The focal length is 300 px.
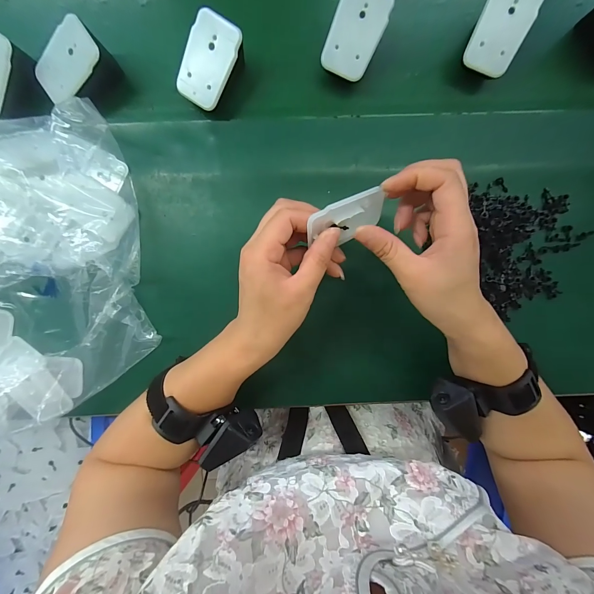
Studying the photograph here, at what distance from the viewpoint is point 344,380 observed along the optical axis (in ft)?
1.048

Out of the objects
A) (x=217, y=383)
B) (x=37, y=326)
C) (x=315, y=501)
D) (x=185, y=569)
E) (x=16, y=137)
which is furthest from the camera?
(x=37, y=326)

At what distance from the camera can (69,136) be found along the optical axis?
243mm

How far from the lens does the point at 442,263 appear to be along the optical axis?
206 mm

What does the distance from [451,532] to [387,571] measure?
63 mm

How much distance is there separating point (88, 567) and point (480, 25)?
0.504m

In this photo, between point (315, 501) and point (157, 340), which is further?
point (157, 340)

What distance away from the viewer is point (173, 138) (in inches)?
11.57

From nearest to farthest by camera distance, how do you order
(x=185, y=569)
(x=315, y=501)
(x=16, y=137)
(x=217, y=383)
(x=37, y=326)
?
1. (x=185, y=569)
2. (x=315, y=501)
3. (x=217, y=383)
4. (x=16, y=137)
5. (x=37, y=326)

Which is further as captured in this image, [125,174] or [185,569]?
[125,174]

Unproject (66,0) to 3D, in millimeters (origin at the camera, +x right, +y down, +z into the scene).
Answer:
(-222, -285, 284)

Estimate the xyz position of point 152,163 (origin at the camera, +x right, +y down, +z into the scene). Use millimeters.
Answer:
(-143, -132, 292)

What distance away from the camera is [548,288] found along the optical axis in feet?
1.024

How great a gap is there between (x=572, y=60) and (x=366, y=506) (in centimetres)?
45.9

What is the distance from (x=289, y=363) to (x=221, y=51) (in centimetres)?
29.7

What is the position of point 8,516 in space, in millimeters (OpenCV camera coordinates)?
(-485, 369, 492)

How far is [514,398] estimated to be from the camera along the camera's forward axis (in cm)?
24.7

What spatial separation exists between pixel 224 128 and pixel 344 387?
0.965 ft

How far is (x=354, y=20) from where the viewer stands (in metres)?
0.258

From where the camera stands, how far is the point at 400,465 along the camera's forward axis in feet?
0.792

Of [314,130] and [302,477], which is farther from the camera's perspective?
[314,130]

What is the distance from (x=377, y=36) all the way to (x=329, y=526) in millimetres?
393

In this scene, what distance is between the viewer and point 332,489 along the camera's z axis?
21.1 cm
